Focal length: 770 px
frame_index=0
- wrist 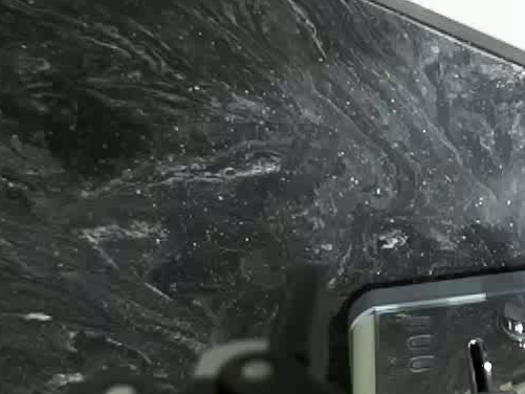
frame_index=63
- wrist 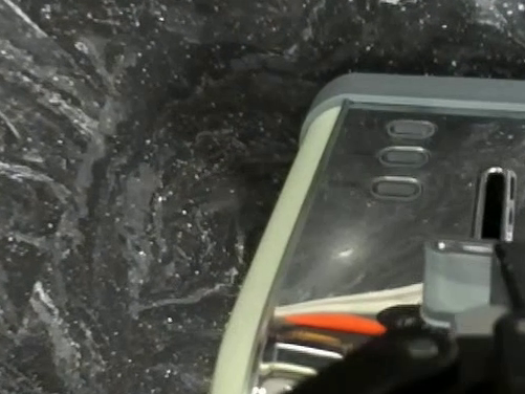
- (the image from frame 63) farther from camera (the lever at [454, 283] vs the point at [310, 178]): the point at [310, 178]
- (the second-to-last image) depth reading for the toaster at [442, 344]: 17.2 in
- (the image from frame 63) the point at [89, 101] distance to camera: 13.9 in
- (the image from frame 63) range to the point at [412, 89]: 10.9 in
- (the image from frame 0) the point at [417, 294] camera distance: 18.7 in
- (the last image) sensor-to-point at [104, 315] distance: 17.3 in
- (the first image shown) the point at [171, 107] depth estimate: 17.8 in
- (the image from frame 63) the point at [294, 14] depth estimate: 11.7 in
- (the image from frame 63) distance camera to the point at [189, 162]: 14.0 in
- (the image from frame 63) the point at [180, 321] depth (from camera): 16.7 in
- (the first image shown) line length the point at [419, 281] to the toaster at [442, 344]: 2.5 in
